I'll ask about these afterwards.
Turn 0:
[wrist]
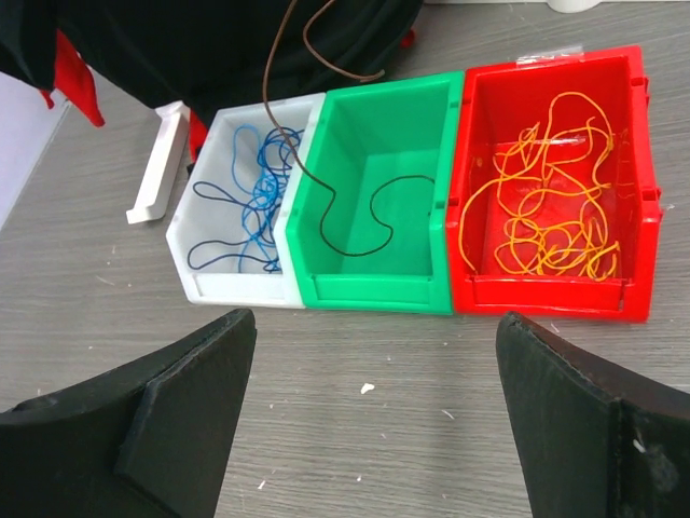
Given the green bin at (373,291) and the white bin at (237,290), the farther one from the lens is the white bin.
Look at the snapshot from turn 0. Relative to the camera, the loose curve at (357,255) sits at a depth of 40.5 cm.
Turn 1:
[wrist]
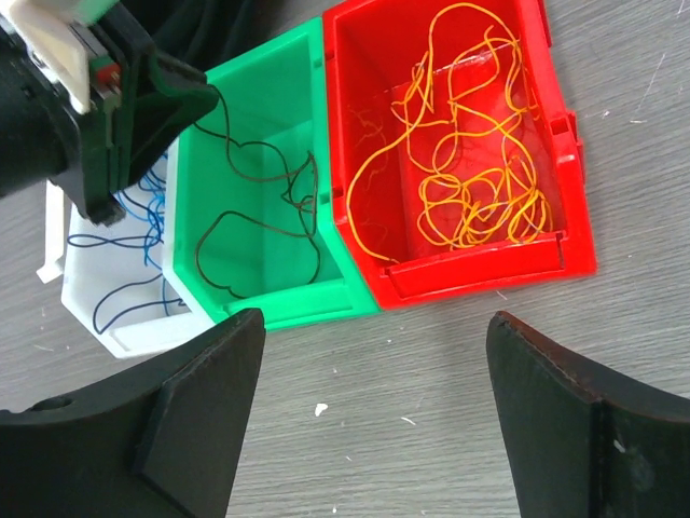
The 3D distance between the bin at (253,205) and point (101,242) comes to 12.6 cm.
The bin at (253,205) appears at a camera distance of 37.1 cm.
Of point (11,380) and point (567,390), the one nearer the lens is point (567,390).
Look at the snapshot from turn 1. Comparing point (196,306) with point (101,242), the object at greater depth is point (101,242).
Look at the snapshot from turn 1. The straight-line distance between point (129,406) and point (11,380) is 56.1 cm.
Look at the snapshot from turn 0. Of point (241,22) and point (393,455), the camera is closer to point (393,455).
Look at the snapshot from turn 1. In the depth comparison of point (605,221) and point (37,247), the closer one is point (605,221).
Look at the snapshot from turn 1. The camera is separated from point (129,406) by 7.6 cm.
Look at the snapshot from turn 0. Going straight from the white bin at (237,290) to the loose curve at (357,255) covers 10.5 cm.
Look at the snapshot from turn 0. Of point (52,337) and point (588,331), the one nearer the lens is point (588,331).
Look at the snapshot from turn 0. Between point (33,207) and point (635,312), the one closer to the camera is point (635,312).
